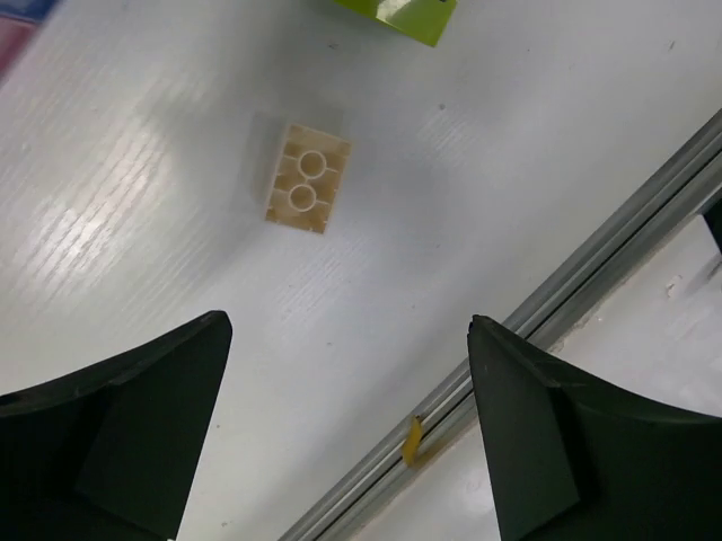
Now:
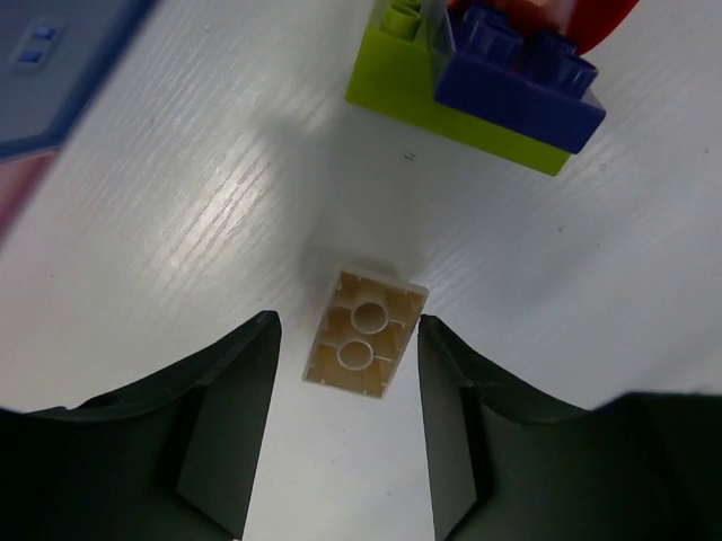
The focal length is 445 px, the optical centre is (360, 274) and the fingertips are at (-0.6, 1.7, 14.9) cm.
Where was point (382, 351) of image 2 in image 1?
[323, 196]
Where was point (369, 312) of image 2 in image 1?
[311, 161]
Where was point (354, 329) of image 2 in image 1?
[300, 175]
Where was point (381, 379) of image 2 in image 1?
[323, 218]
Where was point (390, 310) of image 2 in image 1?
[327, 160]
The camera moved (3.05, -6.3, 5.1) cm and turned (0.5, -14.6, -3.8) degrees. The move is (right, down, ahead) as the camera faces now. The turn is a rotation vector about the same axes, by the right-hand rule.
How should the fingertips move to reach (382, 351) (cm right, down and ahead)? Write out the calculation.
In image 1: (323, 196)
Lens distortion: small
Corrected for the turn = (323, 196) rotated by (-0.5, 14.6, 3.8) degrees = (442, 201)
Shift in y = 201 - 351 = -150 px
Pixels from centre = 201 - 274 = -73 px
Depth = (focal length * move down - pixels from centre * move ahead) / shift = (445 * (-6.3) - (-73) * 5.1) / (-150) = (-2803.5 - (-372.3)) / (-150) = -2431.2 / (-150) = 16.2 cm
Right of the camera = (x - centre x) * depth / focal length = (382 - 360) * 16.2 / 445 = 0.8 cm
Down from the camera = (y - centre y) * depth / focal length = (351 - 274) * 16.2 / 445 = 2.8 cm
Offset = (right, down, depth) - fingertips = (0.8, 2.8, 16.2) - (-0.6, 1.7, 14.9) = (1.4, 1.1, 1.3) cm
Would closing now pinch that exact spot? maybe
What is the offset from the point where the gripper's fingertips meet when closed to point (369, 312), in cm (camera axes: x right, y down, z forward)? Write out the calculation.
In image 1: (311, 161)
Lens distortion: small
Corrected for the turn = (311, 161) rotated by (-0.5, 14.6, 3.8) degrees = (433, 165)
Shift in y = 165 - 312 = -147 px
Pixels from centre = 165 - 274 = -109 px
Depth = (focal length * move down - pixels from centre * move ahead) / shift = (445 * (-6.3) - (-109) * 5.1) / (-147) = (-2803.5 - (-555.9)) / (-147) = -2247.6 / (-147) = 15.3 cm
Right of the camera = (x - centre x) * depth / focal length = (369 - 360) * 15.3 / 445 = 0.3 cm
Down from the camera = (y - centre y) * depth / focal length = (312 - 274) * 15.3 / 445 = 1.3 cm
Offset = (right, down, depth) - fingertips = (0.3, 1.3, 15.3) - (-0.6, 1.7, 14.9) = (0.9, -0.4, 0.4) cm
Would closing now pinch that exact spot? yes
